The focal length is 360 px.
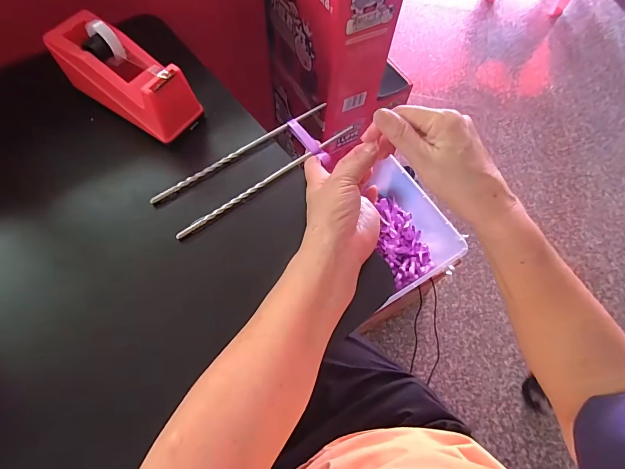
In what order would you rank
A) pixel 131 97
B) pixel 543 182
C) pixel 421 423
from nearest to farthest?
pixel 131 97
pixel 421 423
pixel 543 182

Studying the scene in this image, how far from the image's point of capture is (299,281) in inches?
10.89

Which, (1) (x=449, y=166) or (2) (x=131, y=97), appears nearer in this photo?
(1) (x=449, y=166)

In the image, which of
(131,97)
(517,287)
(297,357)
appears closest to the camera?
(297,357)

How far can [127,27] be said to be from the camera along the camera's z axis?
0.459 meters

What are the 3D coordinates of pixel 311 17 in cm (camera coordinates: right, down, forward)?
(-0.1, -31.0, 50.8)

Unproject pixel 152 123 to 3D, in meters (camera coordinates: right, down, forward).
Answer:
(-0.167, -0.115, 0.371)

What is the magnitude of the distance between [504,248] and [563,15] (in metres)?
2.462

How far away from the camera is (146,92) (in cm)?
34.0

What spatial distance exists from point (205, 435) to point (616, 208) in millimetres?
1681

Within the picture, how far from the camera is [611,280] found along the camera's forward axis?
120.9 centimetres

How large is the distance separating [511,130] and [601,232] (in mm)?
521

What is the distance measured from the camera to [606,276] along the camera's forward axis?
47.93 inches

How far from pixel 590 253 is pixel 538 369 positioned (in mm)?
1192

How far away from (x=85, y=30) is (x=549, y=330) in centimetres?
53.3

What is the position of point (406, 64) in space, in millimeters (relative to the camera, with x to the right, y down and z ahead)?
(437, -790, 1659)

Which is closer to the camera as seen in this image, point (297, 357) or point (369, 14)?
point (297, 357)

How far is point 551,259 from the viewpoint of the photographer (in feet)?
0.928

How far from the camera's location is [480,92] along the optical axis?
158.1 cm

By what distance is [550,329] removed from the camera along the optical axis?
0.307 m

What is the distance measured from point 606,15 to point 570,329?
2605 mm

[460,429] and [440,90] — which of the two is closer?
[460,429]

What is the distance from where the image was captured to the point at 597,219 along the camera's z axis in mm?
1335
